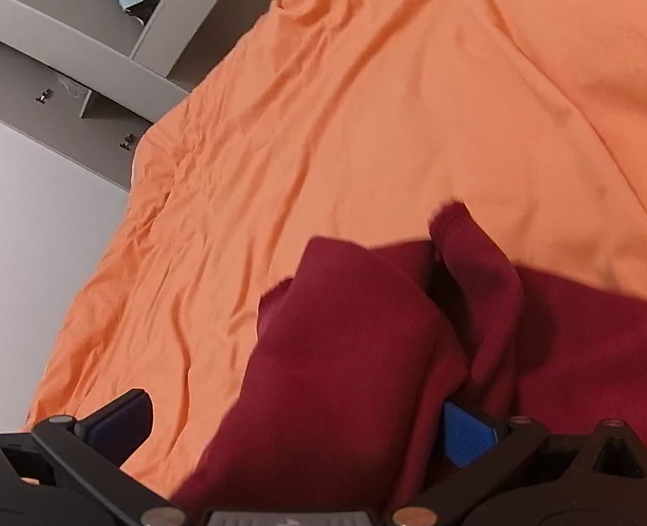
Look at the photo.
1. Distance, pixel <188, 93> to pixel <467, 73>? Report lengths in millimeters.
About 1822 mm.
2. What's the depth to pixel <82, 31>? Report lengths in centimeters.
Roughly 157.2 cm.
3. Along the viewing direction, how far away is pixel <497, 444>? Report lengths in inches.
That's 3.1 in.
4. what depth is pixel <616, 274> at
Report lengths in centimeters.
Close to 15.7 cm.
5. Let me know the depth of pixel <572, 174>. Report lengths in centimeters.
Its depth is about 20.0 cm.
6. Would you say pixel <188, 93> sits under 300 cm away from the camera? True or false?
True
